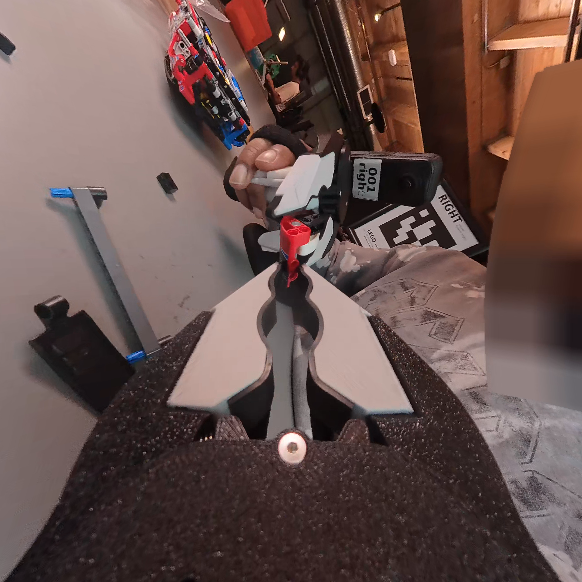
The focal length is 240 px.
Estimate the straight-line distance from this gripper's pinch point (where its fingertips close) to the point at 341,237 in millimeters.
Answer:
742

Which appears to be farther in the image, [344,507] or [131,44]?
[131,44]

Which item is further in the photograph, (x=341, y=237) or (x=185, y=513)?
(x=341, y=237)

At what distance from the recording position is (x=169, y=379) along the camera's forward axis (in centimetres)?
7.0

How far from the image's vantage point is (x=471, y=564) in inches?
1.50

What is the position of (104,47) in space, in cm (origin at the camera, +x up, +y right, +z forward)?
(23.0, -17.7, 23.1)

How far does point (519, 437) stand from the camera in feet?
0.687

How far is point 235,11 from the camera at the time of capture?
6.362 ft

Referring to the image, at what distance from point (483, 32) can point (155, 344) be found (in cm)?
456.6

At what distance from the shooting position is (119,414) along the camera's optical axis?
6.1cm

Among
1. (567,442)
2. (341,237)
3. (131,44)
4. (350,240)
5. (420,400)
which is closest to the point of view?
(420,400)

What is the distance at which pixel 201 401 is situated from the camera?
6.5 centimetres

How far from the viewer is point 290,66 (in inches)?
141.12

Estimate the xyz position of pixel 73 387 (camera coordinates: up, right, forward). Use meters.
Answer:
(-0.041, -0.092, 0.104)

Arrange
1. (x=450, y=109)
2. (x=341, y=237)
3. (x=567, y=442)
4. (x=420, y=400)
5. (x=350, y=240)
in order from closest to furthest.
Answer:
1. (x=420, y=400)
2. (x=567, y=442)
3. (x=350, y=240)
4. (x=341, y=237)
5. (x=450, y=109)

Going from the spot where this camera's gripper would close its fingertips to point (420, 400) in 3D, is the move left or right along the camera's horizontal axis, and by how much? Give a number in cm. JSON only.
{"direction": "right", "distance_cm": 3.5}

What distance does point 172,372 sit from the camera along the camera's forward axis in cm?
7.2

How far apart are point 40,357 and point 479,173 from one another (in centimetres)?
520.4

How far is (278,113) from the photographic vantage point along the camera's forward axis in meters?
3.045

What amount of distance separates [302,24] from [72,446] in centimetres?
698.4

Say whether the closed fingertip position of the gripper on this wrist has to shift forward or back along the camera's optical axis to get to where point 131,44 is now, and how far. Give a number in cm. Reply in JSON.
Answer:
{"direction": "forward", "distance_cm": 12.9}

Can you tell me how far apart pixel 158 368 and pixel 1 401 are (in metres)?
0.065

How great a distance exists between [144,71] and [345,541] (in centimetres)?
42.1

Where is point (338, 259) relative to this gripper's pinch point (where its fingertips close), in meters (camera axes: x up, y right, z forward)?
(0.044, 0.088, 0.304)

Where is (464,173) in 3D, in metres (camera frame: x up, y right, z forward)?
(1.851, 2.747, 3.858)

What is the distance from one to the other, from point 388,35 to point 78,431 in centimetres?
698.3

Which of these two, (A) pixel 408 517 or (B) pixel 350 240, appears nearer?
(A) pixel 408 517
